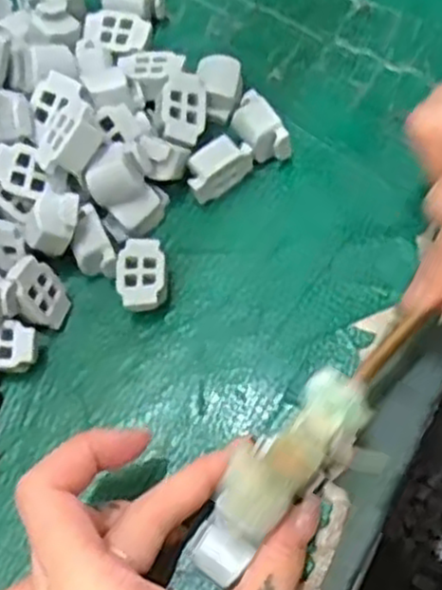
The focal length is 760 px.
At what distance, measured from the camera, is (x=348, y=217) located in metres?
0.314

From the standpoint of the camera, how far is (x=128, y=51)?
1.103 ft

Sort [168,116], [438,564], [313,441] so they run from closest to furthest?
[313,441] < [168,116] < [438,564]

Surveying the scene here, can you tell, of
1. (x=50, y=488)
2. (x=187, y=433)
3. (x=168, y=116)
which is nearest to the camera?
(x=50, y=488)

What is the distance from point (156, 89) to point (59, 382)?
124 mm

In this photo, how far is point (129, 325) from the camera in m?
0.300

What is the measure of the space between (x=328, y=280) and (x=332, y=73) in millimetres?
94

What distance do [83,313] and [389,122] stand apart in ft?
0.479

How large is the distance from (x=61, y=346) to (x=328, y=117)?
144 millimetres

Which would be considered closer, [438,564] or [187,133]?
[187,133]

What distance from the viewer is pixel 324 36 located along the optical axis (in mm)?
348

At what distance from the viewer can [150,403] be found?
0.286 m

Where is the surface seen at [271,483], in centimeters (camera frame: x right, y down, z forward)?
(1.6, 6.1, 24.0)

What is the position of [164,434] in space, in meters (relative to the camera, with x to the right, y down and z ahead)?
(-0.021, 0.052, 0.279)

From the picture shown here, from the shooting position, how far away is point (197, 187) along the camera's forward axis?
30.8 cm

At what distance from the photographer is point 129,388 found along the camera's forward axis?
28.9cm

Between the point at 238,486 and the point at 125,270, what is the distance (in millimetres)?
97

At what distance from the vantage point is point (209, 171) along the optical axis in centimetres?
30.8

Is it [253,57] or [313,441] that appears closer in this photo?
[313,441]

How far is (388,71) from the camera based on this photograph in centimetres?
33.8

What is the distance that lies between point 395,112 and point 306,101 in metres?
0.037

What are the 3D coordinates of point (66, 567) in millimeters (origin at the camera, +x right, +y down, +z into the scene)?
(-44, 77, 206)
